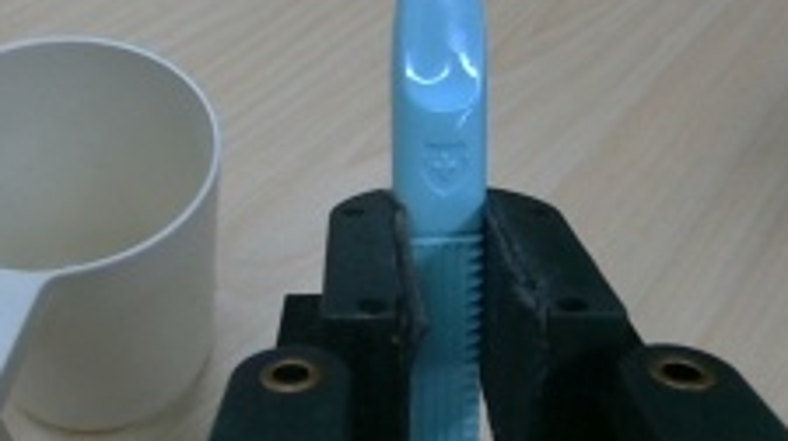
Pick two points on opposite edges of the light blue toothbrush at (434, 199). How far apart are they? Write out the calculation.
Actual size ≈ 1.1 cm
Edges: (401, 199), (485, 199)
Size in pixels = 485 - 401 = 84 px
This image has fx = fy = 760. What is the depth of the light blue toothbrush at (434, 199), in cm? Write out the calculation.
Distance from the camera = focal length * actual size / size in pixels = 760 * 1.1 / 84 = 10.0 cm
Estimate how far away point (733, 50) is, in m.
0.414
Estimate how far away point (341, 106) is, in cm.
34.0
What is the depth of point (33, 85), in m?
0.205
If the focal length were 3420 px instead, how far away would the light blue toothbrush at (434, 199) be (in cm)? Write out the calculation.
Distance from the camera = focal length * actual size / size in pixels = 3420 * 1.1 / 84 = 44.8 cm
